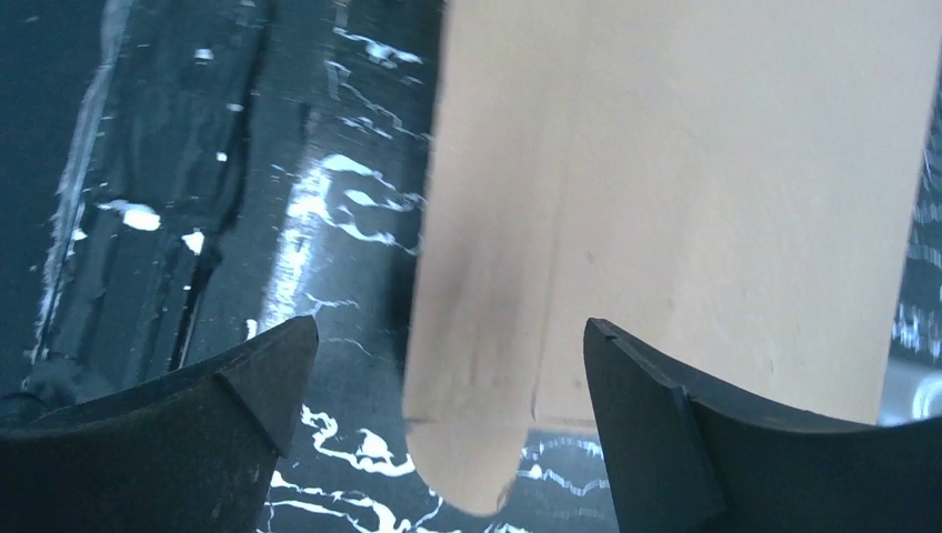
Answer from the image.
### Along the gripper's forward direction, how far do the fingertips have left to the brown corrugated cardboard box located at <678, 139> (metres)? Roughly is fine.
0.10 metres from the fingertips.

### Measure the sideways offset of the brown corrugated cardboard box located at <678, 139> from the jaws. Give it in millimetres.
Roughly 102 millimetres right for the brown corrugated cardboard box located at <678, 139>.

